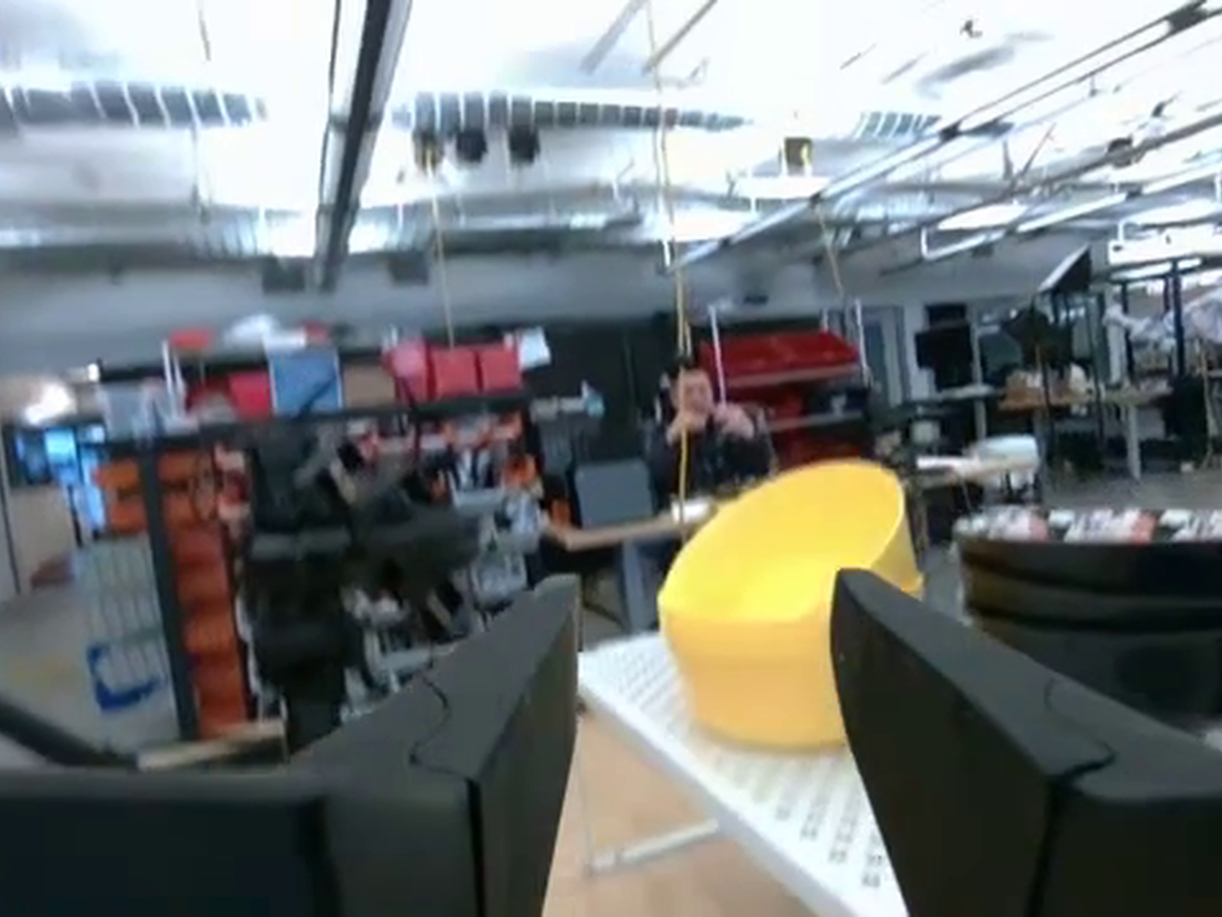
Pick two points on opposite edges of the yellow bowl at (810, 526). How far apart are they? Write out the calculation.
Actual size ≈ 14.0 cm
Edge pixels: (717, 731), (858, 463)
Size in pixels = √((858 - 717)² + (731 - 463)²) = 303 px
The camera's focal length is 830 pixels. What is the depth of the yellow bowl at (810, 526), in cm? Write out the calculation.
Distance = focal length · actual size / size in pixels = 830 · 14.0 / 303 = 38.3 cm
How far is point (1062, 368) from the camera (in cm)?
484.9
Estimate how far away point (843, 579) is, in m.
0.104
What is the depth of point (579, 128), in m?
4.201
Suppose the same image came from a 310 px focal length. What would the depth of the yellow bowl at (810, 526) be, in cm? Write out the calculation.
Distance = focal length · actual size / size in pixels = 310 · 14.0 / 303 = 14.3 cm
